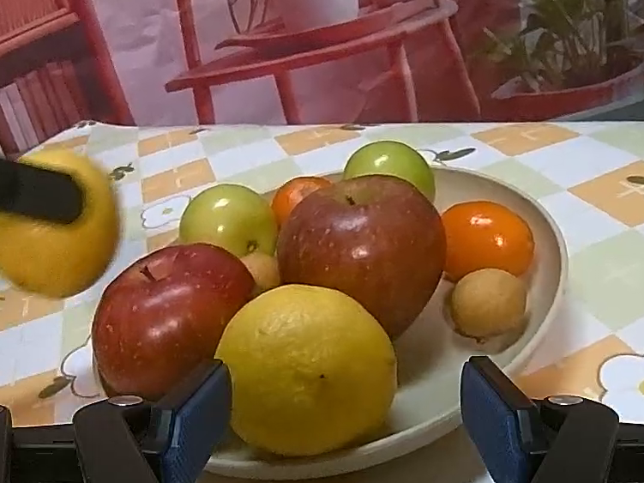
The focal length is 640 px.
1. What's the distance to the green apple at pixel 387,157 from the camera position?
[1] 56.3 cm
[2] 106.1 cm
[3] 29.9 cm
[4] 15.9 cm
[3] 29.9 cm
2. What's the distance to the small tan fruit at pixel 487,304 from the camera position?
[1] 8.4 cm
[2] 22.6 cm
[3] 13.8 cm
[2] 22.6 cm
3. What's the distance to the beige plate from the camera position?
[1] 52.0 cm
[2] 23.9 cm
[2] 23.9 cm
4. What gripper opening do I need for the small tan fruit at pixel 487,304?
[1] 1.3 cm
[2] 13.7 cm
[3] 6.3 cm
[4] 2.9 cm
[4] 2.9 cm
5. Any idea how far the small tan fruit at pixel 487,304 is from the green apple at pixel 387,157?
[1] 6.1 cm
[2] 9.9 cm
[2] 9.9 cm
